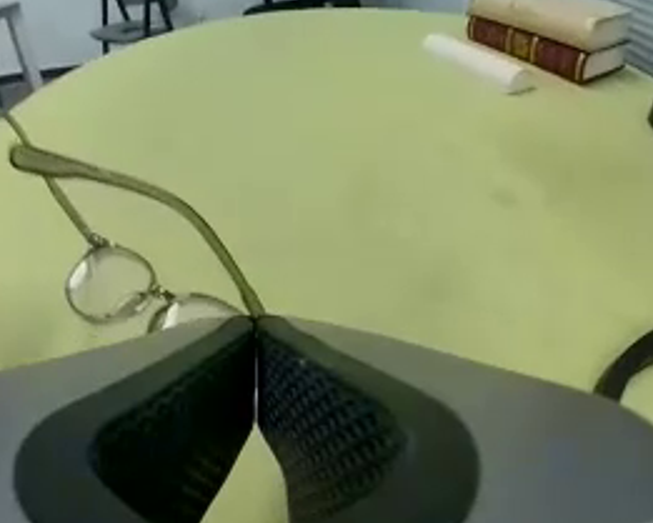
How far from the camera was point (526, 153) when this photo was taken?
33.8 cm

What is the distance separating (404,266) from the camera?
0.248 meters

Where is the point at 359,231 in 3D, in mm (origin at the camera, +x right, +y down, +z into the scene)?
(22, -20, 266)

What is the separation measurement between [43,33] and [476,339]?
3.007 metres

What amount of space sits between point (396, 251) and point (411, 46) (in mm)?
443

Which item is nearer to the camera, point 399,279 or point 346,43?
point 399,279

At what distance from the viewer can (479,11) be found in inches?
20.26

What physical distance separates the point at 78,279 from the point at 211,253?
0.091 metres

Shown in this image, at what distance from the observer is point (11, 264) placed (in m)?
0.225

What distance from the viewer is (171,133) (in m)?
0.344

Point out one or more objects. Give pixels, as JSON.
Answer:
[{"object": "glasses", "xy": [121, 281]}]

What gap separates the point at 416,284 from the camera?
0.240 m

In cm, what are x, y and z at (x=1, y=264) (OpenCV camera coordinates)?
(-23.2, 2.0, 22.3)

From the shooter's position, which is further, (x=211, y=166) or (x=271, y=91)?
(x=271, y=91)

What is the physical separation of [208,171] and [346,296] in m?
0.162

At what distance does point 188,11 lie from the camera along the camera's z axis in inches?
77.71

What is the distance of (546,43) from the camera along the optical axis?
458mm

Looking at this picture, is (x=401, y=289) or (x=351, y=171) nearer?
(x=401, y=289)
